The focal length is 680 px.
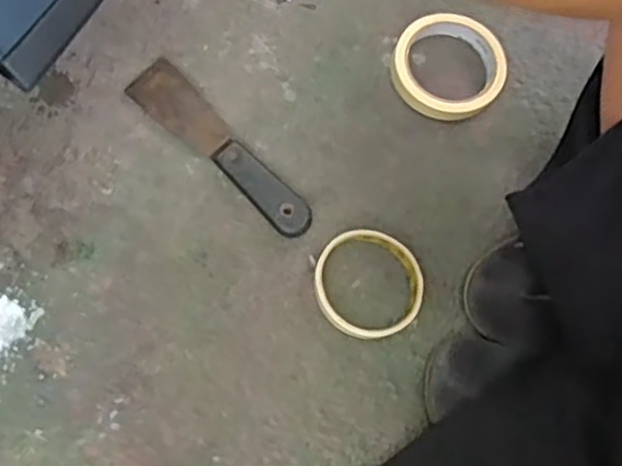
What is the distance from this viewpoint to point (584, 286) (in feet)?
1.576

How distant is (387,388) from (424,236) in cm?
12.7

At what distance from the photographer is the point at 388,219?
0.578 meters

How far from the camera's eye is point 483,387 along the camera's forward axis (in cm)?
53.8

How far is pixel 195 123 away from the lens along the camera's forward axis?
0.567 metres

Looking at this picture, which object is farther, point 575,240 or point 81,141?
point 81,141

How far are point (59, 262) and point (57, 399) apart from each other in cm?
10.6

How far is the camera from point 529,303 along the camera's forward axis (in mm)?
554

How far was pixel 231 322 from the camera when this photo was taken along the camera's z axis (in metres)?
0.544

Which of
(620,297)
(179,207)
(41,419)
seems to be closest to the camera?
(620,297)

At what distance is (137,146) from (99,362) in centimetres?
18.2

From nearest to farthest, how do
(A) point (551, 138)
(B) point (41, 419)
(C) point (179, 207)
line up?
(B) point (41, 419), (C) point (179, 207), (A) point (551, 138)

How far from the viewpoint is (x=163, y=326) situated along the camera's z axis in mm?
534

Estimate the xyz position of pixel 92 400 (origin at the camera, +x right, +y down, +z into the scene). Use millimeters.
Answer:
(-167, 128, 514)

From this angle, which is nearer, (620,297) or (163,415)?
(620,297)

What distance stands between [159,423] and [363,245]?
0.212m

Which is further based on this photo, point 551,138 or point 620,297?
point 551,138

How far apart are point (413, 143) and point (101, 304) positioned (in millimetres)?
297

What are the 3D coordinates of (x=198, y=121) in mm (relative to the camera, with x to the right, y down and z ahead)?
(-96, -96, 569)

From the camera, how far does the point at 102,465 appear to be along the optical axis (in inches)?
19.83

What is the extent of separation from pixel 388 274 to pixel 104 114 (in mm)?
278

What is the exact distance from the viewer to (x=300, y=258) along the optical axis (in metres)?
0.562

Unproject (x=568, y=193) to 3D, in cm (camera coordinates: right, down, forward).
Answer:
(17.9, -2.9, 49.7)
